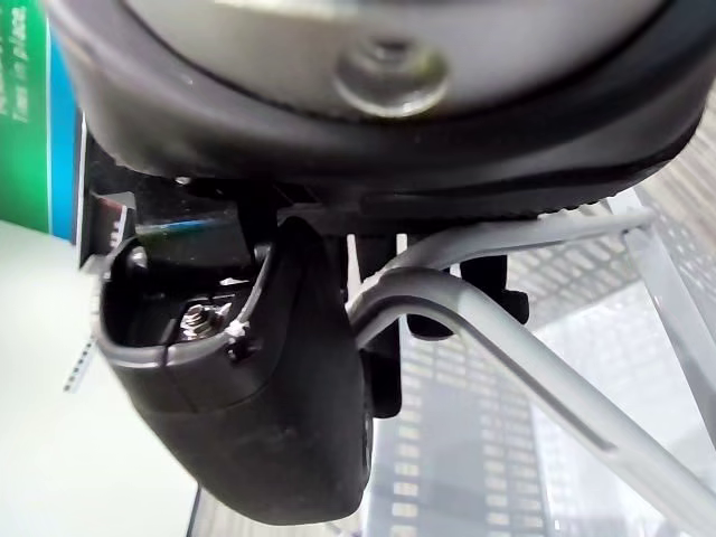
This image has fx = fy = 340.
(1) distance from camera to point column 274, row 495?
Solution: 68 mm
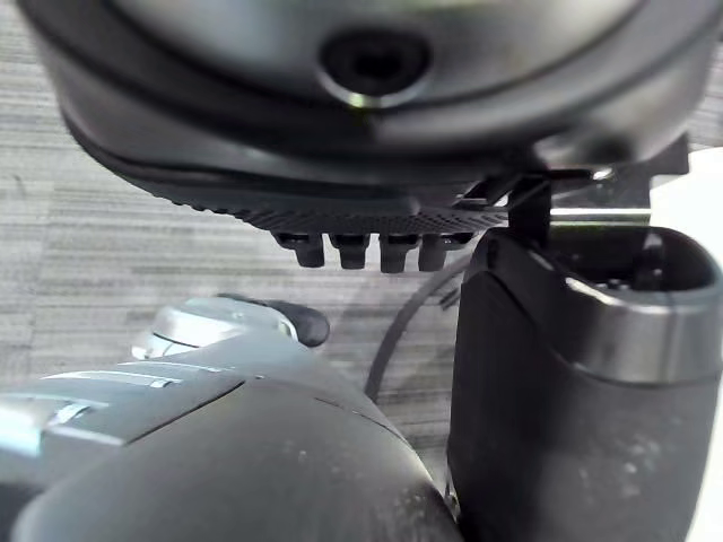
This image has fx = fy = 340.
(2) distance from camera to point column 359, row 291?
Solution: 606 mm
